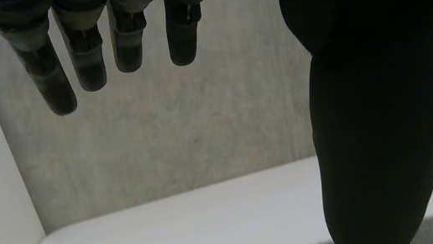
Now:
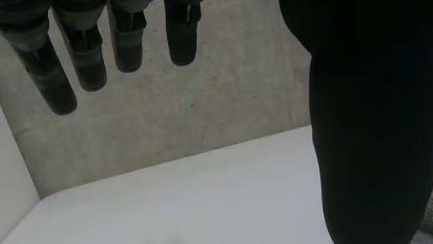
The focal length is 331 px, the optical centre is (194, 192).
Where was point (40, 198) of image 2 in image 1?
[46, 234]
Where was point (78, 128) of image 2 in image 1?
[84, 164]
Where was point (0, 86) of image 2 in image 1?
[8, 126]
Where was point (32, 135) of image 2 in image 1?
[38, 172]
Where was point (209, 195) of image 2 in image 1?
[215, 235]
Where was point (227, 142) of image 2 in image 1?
[231, 175]
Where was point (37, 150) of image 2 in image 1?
[43, 186]
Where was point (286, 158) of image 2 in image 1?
[290, 194]
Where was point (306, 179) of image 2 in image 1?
[311, 219]
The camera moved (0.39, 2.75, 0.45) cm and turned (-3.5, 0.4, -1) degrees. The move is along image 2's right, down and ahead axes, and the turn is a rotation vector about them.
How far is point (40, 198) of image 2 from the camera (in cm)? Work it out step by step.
Match in image 1: (46, 234)
Lens distortion: small
Without the rotation = (46, 234) rotated by (3.5, -0.4, 1) degrees = (44, 211)
Parallax in y = 211 - 198 = 13 px
Pixels from centre = 211 - 192 = 19 px
Depth = (focal length * move down - pixels from centre * move ahead) / parallax = (331 * 2.75 - 19 * 0.45) / 13 = (910.25 - 8.55) / 13 = 901.7 / 13 = 69.4 cm
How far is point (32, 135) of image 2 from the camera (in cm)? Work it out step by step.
Match in image 1: (38, 172)
Lens distortion: small
Without the rotation = (38, 172) rotated by (3.5, -0.4, 1) degrees = (35, 149)
Parallax in y = 149 - 135 = 14 px
Pixels from centre = 149 - 192 = -43 px
Depth = (focal length * move down - pixels from centre * move ahead) / parallax = (331 * 2.75 - (-43) * 0.45) / 14 = (910.25 - (-19.35)) / 14 = 929.6 / 14 = 66.4 cm
